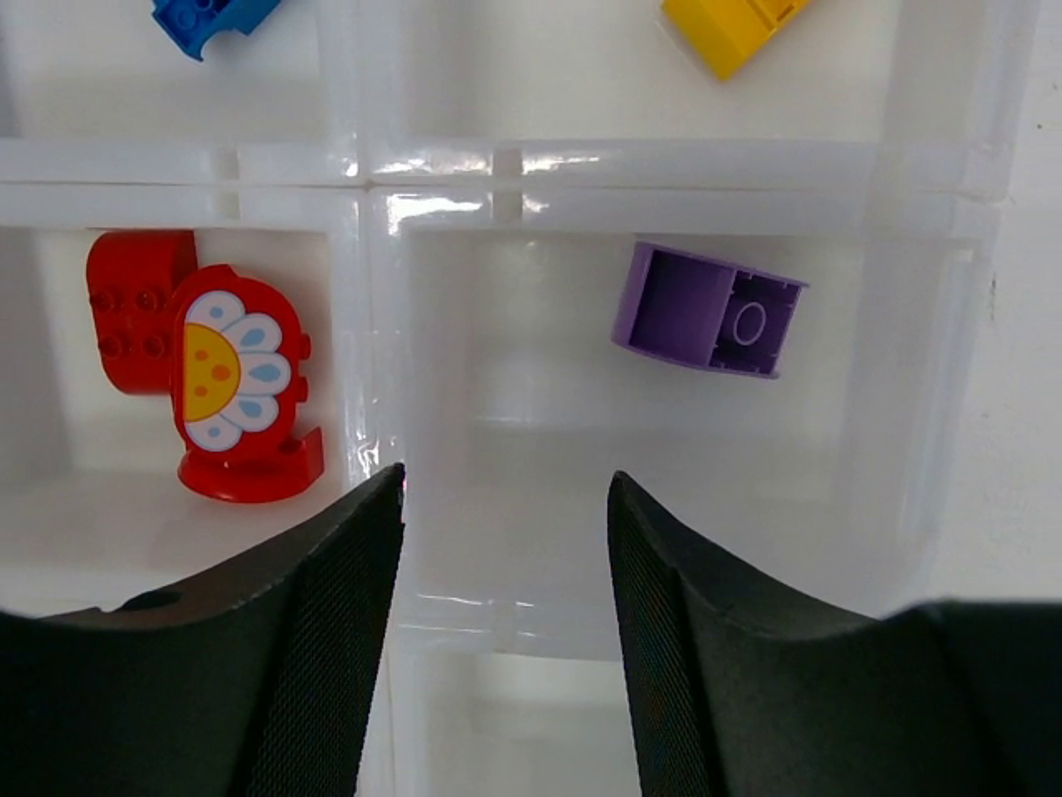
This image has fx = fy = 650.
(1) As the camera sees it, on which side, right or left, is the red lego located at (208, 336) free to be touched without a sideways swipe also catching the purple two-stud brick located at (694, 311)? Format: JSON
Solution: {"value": "left"}
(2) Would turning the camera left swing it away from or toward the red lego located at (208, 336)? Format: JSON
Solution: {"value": "toward"}
